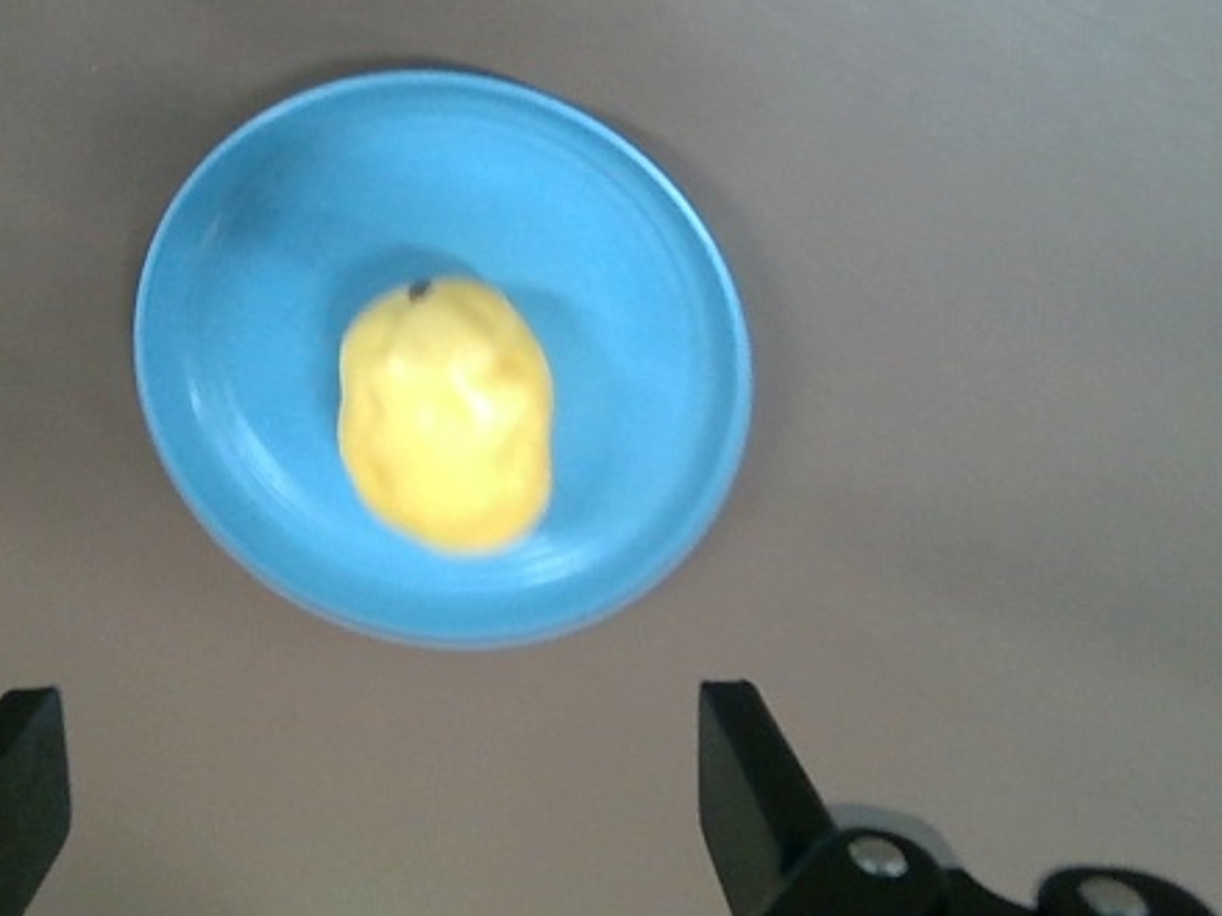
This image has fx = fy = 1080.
If this image were projected onto a see-through screen, is the blue plate at (x=371, y=185) on the right or left for viewers on the projector's side? Answer: left
Would a sleeve tailored to the blue plate at (x=371, y=185) be too loose on the yellow potato? Answer: yes
